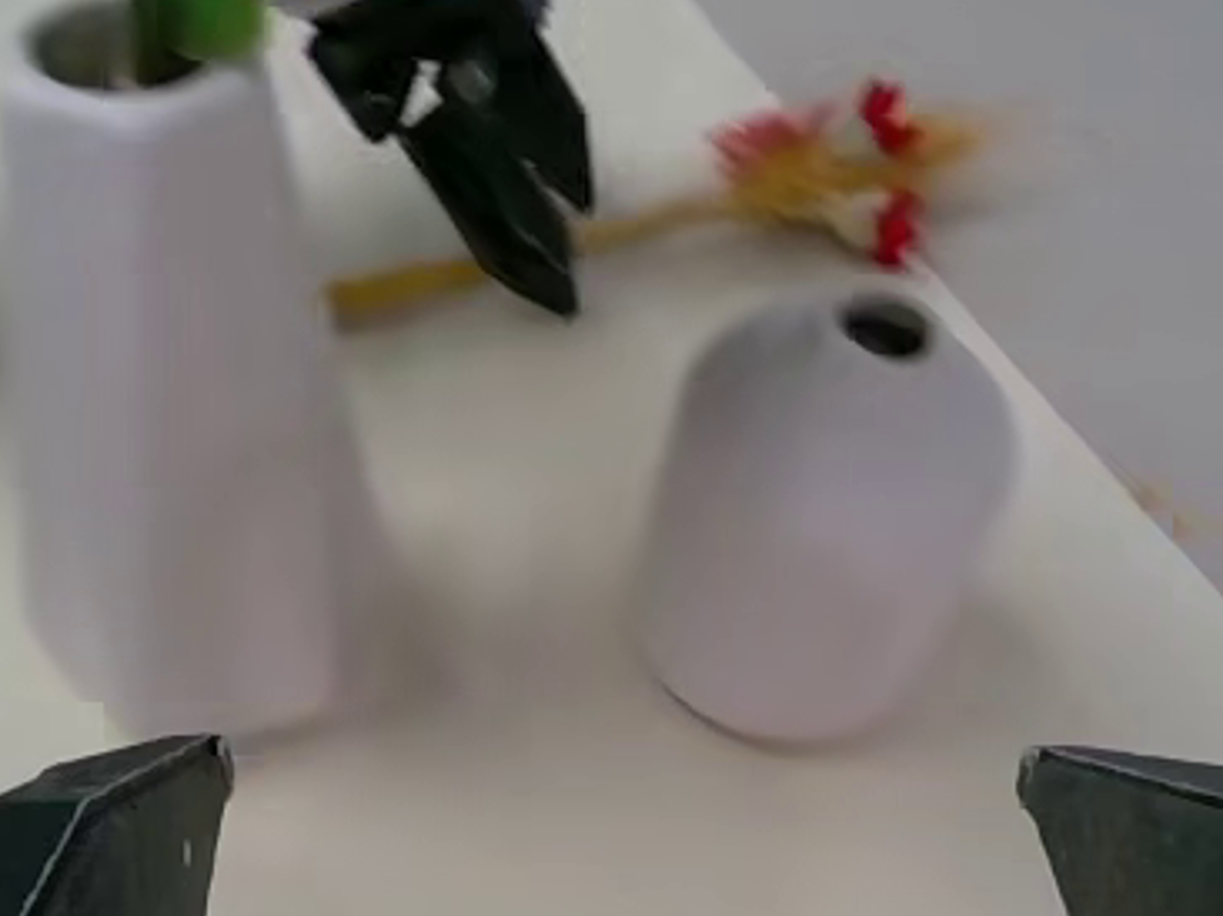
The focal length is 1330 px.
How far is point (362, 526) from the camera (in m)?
0.28
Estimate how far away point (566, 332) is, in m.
0.39
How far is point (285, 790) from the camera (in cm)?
28.7
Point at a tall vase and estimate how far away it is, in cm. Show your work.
Pixel: (202, 533)
Edges: (13, 379), (333, 356)
Size in the image = √((333 - 13)² + (379 - 356)²) = 321 px
True size ≈ 5.7 cm
Distance = focal length × true size / size in the image = 1330 × 5.7 / 321 = 23.6 cm
